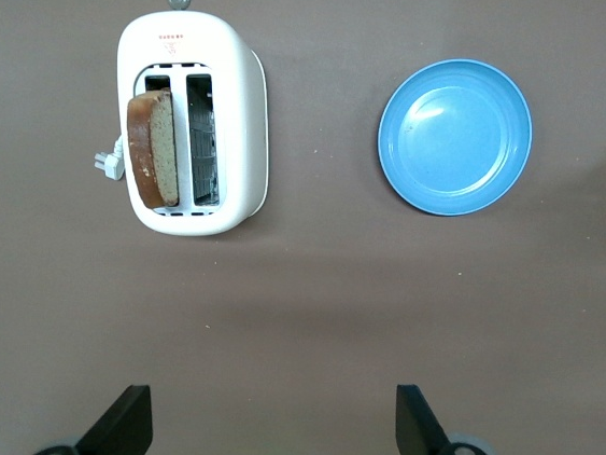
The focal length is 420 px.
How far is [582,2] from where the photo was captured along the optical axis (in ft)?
1.72

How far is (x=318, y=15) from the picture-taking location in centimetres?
53.9

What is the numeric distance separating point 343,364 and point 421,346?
11.9 centimetres

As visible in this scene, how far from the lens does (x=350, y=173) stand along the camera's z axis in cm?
57.4

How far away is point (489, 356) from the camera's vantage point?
2.021ft

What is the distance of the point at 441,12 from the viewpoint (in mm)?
533

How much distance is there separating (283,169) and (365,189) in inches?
4.56

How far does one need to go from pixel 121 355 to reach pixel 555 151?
0.69 metres

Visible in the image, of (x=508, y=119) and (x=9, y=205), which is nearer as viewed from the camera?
(x=508, y=119)

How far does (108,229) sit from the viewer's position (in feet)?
1.97

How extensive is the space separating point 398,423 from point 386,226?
1.501 ft

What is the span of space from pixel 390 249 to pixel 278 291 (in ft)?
0.56

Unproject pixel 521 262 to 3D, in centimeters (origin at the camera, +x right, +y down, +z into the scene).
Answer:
(31.0, 5.0, 58.8)

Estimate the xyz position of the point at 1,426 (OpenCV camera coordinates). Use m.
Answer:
(-0.493, 0.325, 0.668)

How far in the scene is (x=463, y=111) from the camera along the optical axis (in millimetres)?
548

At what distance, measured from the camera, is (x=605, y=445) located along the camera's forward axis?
2.087 ft

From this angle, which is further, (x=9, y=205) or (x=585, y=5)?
(x=9, y=205)

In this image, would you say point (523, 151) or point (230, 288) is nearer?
point (523, 151)

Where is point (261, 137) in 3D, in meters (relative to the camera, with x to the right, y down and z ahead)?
(-0.050, -0.108, 0.503)

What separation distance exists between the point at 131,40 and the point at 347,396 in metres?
0.55

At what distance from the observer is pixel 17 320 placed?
63.2 centimetres
